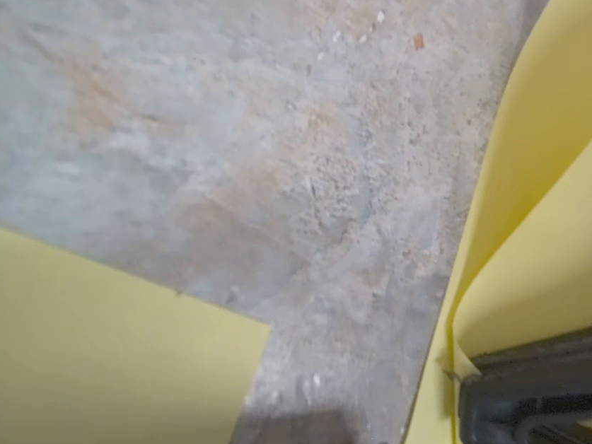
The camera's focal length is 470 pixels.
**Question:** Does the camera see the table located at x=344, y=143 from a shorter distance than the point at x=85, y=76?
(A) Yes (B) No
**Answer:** B

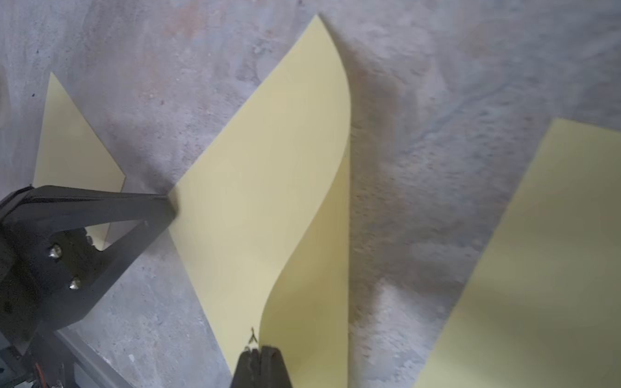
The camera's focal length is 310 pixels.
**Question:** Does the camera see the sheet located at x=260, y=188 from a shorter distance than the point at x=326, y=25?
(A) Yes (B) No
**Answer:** B

